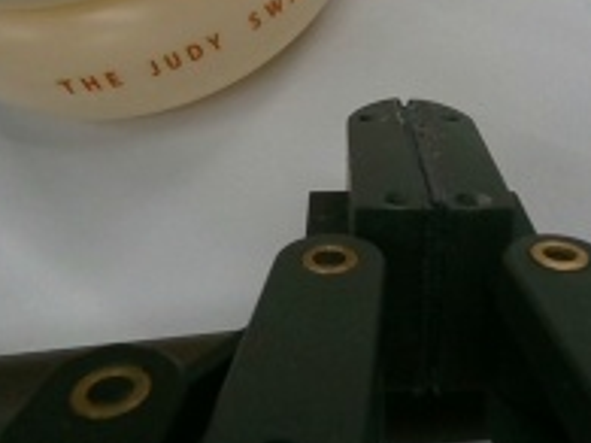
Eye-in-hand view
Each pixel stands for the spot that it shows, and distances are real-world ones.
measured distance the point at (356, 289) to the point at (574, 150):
3 inches
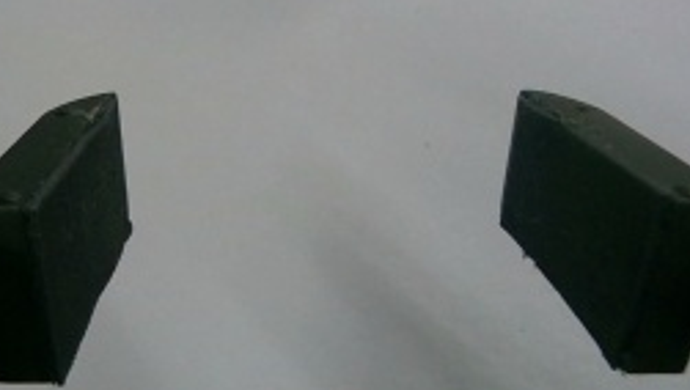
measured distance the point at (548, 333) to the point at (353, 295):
2 inches
